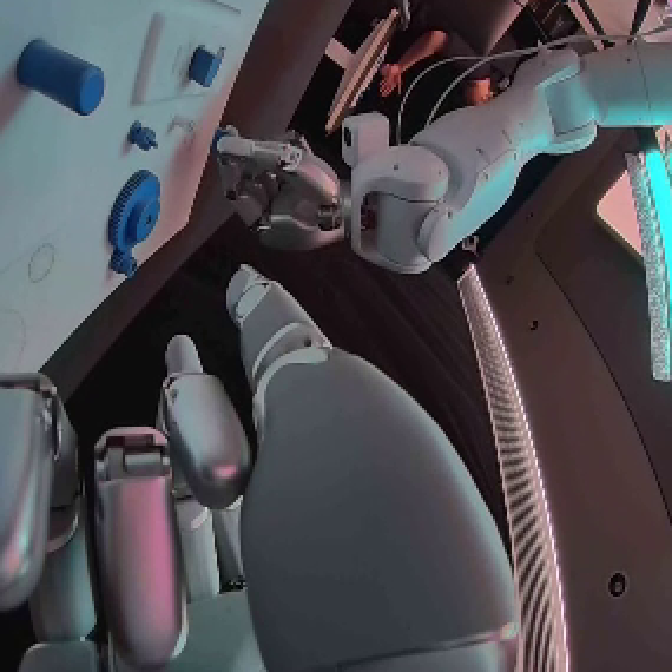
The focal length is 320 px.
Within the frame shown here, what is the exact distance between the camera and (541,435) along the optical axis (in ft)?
4.970

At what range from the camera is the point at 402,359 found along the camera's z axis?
54.78 inches

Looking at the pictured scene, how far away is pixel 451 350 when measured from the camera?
6.320ft

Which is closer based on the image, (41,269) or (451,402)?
(41,269)

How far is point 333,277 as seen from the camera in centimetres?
137.0

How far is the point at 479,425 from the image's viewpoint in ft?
5.452

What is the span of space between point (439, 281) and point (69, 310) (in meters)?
2.659

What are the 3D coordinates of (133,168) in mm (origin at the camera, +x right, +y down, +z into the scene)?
(-152, -114, 209)

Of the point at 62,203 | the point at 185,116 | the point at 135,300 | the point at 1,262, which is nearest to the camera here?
the point at 1,262

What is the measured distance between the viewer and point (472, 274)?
9.612 feet

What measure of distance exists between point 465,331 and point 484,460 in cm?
104.3

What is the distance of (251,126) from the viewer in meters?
0.457

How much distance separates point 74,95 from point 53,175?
81 mm

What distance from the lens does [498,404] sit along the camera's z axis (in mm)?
1862

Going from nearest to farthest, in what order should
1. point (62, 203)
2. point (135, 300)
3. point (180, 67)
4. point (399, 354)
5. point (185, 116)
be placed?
point (62, 203), point (180, 67), point (185, 116), point (135, 300), point (399, 354)

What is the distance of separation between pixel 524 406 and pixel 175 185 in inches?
76.57

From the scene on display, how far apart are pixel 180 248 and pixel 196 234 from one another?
0.056 metres

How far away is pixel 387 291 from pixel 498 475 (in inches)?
38.54

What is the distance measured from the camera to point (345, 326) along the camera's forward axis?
3.991 ft

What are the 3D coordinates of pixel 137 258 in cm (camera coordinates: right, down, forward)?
(-20.8, -7.5, 29.8)

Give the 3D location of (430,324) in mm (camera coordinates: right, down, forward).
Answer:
(558, -64, 1882)

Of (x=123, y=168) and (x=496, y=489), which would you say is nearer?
(x=123, y=168)

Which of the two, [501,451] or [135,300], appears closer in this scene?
[135,300]
